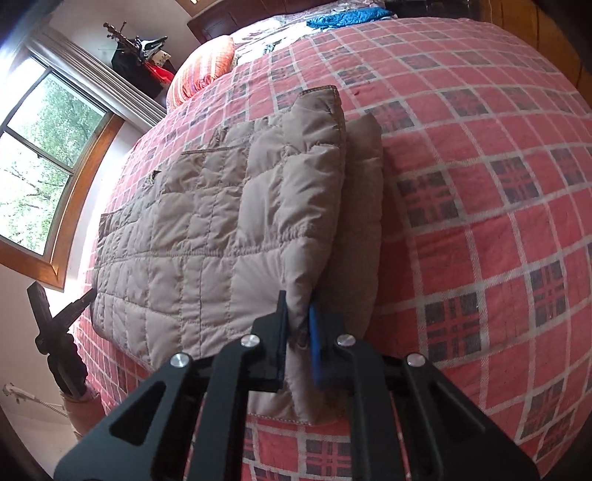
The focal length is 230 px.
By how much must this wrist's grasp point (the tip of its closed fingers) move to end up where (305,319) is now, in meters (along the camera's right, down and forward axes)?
(0.003, 0.000, -0.025)

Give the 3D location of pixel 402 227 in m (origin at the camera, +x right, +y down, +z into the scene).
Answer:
(0.078, -0.012, 0.157)

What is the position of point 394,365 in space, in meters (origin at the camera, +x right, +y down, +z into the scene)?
(0.035, 0.044, 0.069)

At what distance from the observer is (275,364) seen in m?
0.070

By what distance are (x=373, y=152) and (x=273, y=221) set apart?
0.086 metres

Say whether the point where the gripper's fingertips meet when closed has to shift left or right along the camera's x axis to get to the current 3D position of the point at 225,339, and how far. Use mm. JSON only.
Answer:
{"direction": "left", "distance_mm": 52}

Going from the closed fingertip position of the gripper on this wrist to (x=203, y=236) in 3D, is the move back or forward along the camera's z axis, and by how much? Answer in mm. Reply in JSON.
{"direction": "forward", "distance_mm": 51}

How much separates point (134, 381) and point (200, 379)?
315 mm

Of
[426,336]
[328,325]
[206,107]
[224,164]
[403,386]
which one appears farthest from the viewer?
[206,107]

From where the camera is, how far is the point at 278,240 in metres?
0.137

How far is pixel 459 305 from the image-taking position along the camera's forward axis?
0.123m

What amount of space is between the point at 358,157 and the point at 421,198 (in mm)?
60

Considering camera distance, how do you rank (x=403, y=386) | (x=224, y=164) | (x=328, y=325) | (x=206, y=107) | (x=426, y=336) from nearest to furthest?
(x=403, y=386) < (x=328, y=325) < (x=426, y=336) < (x=224, y=164) < (x=206, y=107)

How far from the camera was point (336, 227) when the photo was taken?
0.129 m

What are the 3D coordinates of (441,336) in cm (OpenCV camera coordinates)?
(9.8, 6.3, 12.2)

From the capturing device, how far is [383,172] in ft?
0.579

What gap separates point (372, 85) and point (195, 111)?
368 millimetres

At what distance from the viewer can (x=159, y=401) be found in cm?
4.9

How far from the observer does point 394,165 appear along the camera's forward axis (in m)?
0.174

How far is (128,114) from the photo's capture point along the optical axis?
4.135 feet

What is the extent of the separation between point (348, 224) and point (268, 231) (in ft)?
0.173

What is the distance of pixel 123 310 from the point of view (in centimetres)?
20.8

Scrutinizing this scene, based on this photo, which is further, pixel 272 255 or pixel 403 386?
pixel 272 255

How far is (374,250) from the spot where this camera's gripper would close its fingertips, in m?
0.056

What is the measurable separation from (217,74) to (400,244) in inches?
49.01

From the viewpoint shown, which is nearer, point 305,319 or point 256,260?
point 305,319

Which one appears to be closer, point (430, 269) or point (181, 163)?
point (430, 269)
